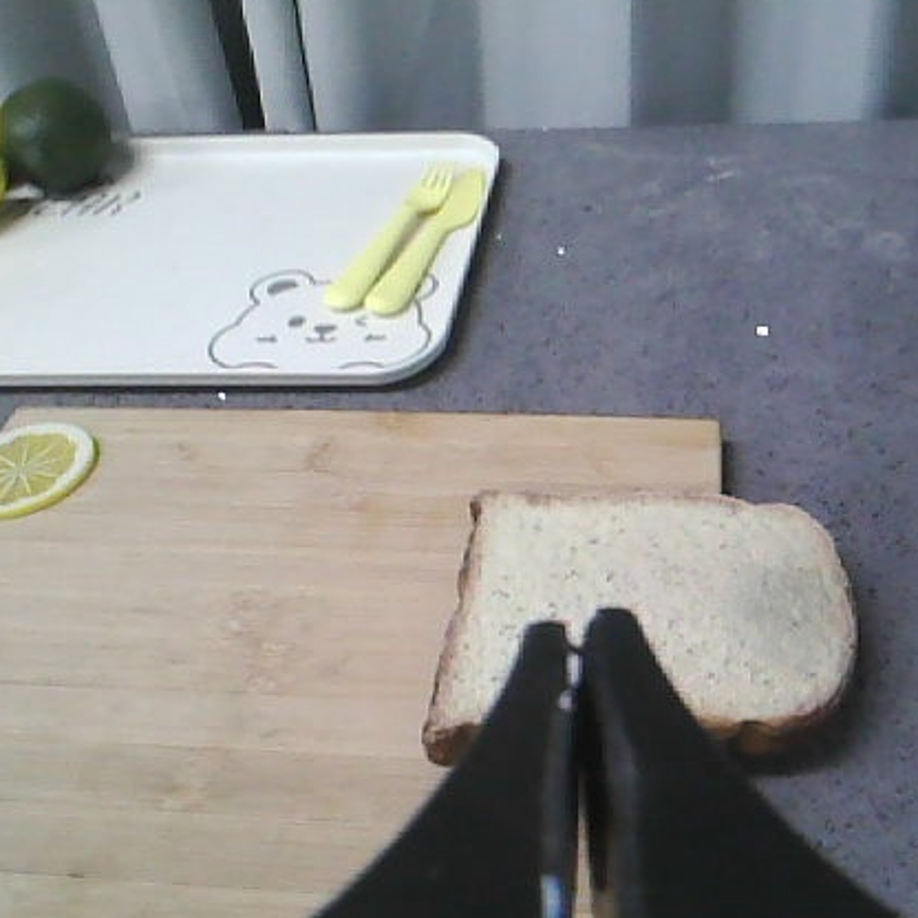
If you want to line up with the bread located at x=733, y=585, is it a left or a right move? Going by the photo, right.
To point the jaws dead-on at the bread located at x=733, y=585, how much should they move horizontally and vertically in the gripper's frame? Shift 52mm right and 122mm down.
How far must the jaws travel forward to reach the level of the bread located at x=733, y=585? Approximately 233mm.
